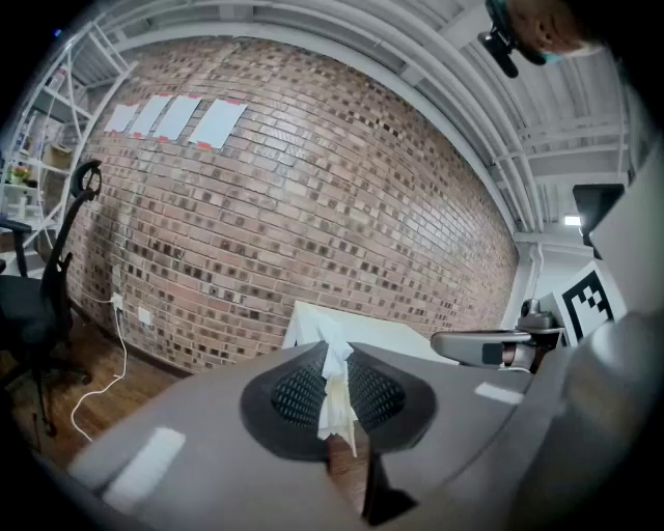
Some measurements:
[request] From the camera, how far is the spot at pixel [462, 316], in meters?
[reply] 1.328 meters
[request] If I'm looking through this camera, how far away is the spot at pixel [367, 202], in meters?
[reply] 0.825 meters
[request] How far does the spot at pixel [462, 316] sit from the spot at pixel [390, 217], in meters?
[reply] 1.392 meters
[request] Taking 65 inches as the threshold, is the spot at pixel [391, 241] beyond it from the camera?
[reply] no
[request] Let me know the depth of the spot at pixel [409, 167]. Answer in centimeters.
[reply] 87.6 centimeters
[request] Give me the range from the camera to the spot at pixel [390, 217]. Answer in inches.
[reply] 34.7 inches
